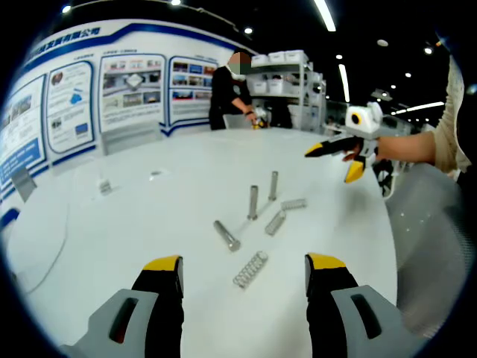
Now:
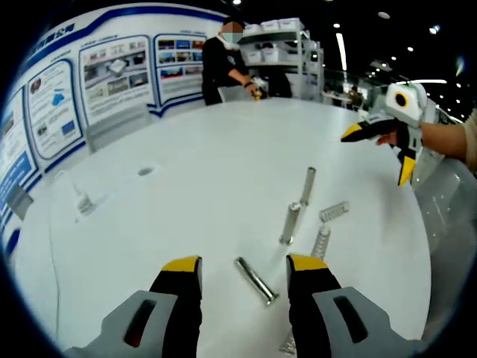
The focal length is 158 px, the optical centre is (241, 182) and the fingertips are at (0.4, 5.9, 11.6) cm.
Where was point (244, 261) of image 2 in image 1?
[220, 223]
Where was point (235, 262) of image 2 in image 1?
[214, 223]
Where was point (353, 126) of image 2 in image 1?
[316, 144]
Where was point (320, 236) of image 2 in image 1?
[276, 217]
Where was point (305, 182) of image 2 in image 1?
[271, 182]
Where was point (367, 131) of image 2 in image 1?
[328, 148]
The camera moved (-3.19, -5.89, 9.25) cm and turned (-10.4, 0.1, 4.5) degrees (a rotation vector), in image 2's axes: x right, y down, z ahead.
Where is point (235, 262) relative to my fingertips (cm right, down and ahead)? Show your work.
Match in image 1: (214, 223)
Lens distortion: small
With the camera's turn undone = (214, 223) rotated by (10.4, -0.1, -4.5) degrees = (217, 195)
Disparity in y = 195 − 262 = -67 px
Pixels from centre = 195 − 182 = 13 px
Depth = (focal length × move down − pixels from centre × move ahead) ÷ disparity = (158 × (-5.89) − 13 × 9.25) ÷ (-67) = (-930.62 − 120.25) ÷ (-67) = -1050.87 ÷ (-67) = 15.7 cm
Right of the camera ≈ -0.6 cm
Down from the camera ≈ 8.6 cm
From the fingertips = (right, down, depth) − fingertips = (-0.6, 8.6, 15.7) − (0.4, 5.9, 11.6) = (-1.0, 2.7, 4.1) cm
Between the fingers? no
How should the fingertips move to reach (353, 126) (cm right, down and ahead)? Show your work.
Match in image 1: (316, 144)
Lens distortion: too large to triangulate
Depth ≈ 21.0 cm
Right of the camera ≈ 19.4 cm
Down from the camera ≈ -9.7 cm
From the fingertips = (right, down, depth) − fingertips = (19.4, -9.7, 21.0) − (0.4, 5.9, 11.6) = (19.0, -15.6, 9.4) cm
Between the fingers? no
